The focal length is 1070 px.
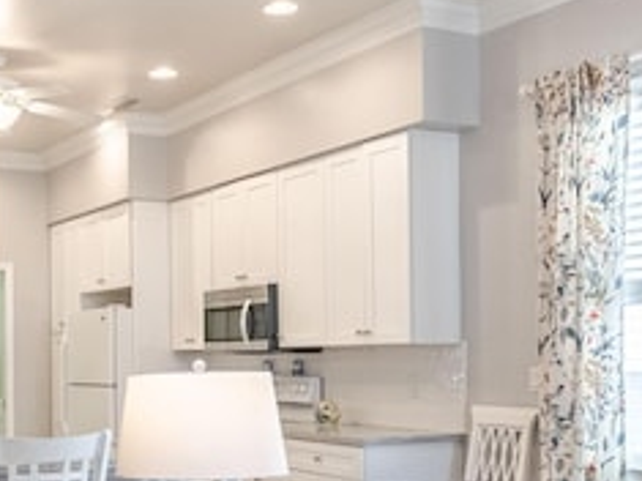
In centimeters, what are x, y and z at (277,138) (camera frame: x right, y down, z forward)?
(-26, -56, 616)

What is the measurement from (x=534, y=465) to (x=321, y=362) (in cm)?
179

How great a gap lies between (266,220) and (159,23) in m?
1.38

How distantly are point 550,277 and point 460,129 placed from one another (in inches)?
37.8

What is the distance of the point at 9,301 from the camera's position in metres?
8.06

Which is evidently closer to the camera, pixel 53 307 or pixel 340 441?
pixel 340 441

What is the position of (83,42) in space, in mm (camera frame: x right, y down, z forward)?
(-1234, -1026, 5592)

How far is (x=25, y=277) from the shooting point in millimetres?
8167

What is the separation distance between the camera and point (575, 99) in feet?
15.8

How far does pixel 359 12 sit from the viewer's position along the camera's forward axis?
5.41 meters

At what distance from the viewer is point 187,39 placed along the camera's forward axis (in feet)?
18.5

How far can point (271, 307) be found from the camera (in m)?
6.10

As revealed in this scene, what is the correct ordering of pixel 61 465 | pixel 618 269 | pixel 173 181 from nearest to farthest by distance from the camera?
pixel 61 465
pixel 618 269
pixel 173 181

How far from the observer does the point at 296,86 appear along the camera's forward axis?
19.8 feet

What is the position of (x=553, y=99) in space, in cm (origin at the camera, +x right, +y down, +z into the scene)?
(96, -58, 494)

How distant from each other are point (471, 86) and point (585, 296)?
1.24 meters

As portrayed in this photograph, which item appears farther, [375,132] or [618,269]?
[375,132]

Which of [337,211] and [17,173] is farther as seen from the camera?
[17,173]

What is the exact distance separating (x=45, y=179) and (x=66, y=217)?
0.58 metres

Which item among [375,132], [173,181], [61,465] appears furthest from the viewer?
[173,181]

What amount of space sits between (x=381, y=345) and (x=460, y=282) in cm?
51

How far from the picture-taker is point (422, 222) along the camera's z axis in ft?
17.5

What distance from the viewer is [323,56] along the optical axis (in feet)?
19.1
